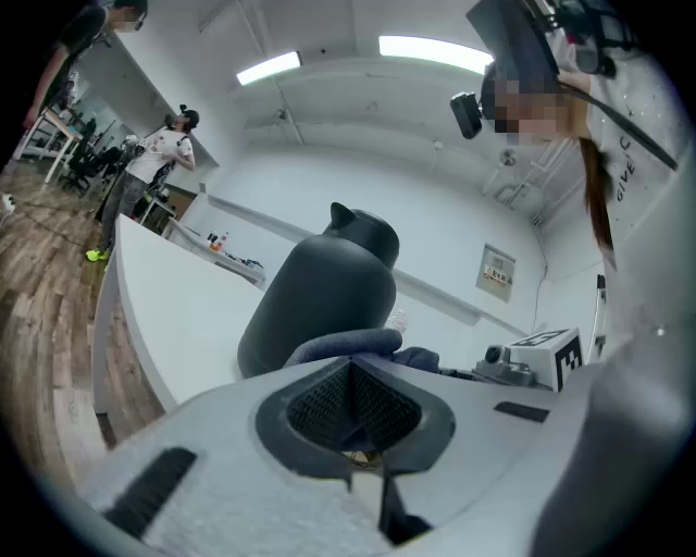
Query: Need the closer of the wall notice and point 376,256 to the camera. Return JSON.
Result: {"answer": "point 376,256"}
